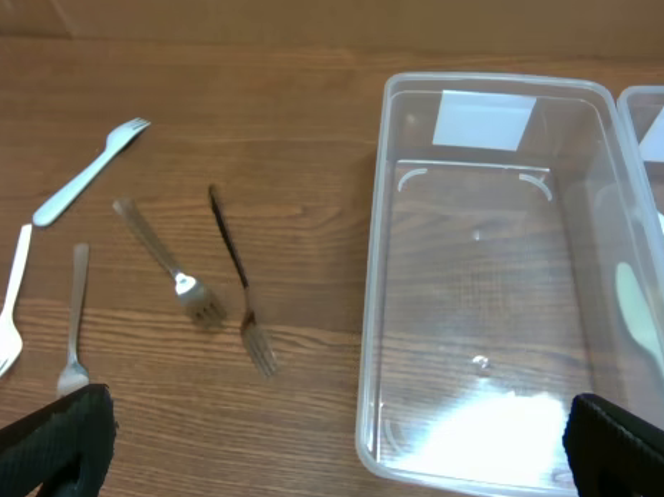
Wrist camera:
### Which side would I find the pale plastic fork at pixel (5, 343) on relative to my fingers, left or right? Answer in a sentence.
Measured against the claw, the pale plastic fork at pixel (5, 343) lies left.

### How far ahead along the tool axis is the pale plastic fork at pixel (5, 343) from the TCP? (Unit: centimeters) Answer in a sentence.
Looking down the gripper's axis, the fingertips are behind the pale plastic fork at pixel (5, 343) by 23.2 cm.

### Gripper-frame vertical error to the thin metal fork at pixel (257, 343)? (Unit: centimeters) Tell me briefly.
Move 16.4 cm down.

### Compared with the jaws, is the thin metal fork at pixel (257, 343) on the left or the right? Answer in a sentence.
With respect to the fingers, the thin metal fork at pixel (257, 343) is located on the left.

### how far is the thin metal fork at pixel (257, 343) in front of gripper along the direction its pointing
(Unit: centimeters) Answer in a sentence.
Depth-wise, along the approach, the thin metal fork at pixel (257, 343) lies in front of the fingers by 23.1 cm.

